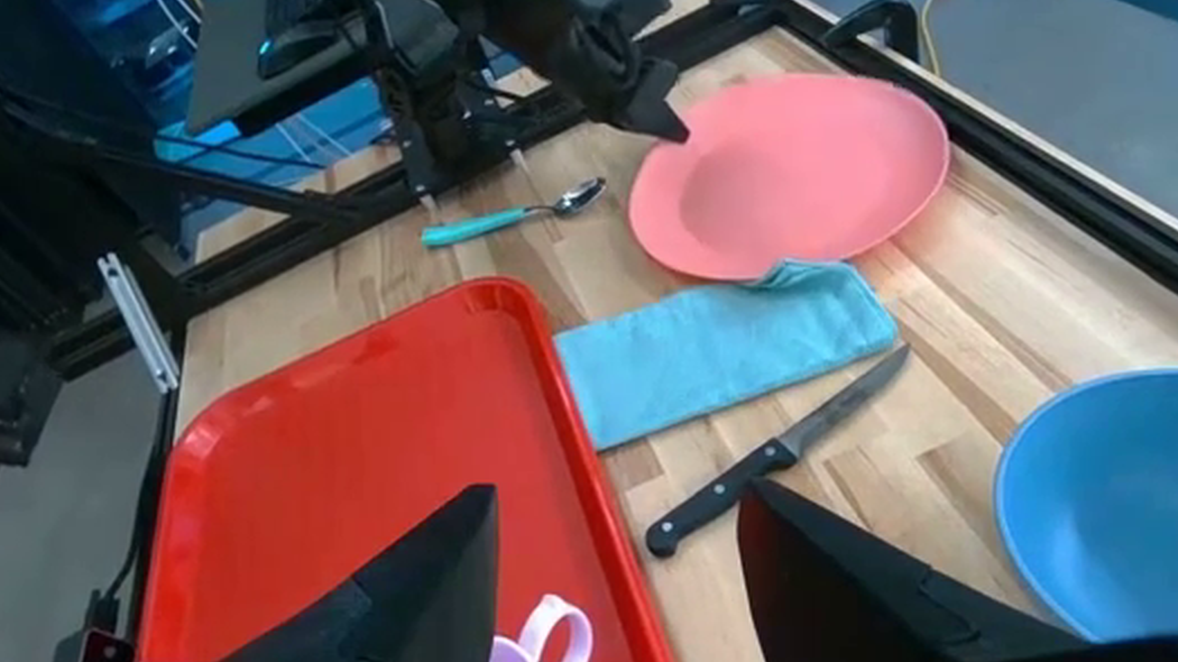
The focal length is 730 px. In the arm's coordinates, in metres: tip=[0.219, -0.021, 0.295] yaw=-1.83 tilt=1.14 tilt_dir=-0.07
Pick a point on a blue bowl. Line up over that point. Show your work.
Blue bowl: at (1125, 470)
Where the gripper would land: below the picture
Gap right in the picture ≈ 0.179 m
Gap up in the picture ≈ 0.149 m
Picture right, in the arm's axes = (cos(yaw), sin(yaw)) = (cos(-1.83), sin(-1.83)) = (-0.256, -0.967)
Picture up, in the arm's axes = (-sin(yaw), cos(yaw)) = (0.967, -0.256)
Move = gap right · picture right + gap up · picture up = 0.179 · (-0.256, -0.967) + 0.149 · (0.967, -0.256) = (0.098, -0.211) m
Target = tip + move = (0.219, -0.021) + (0.098, -0.211) = (0.317, -0.232) m
Distance to move = √(0.098² + (-0.211)²) = 0.233 m
Lined up already (within 0.02 m)? 0.233 ≥ 0.02, so no
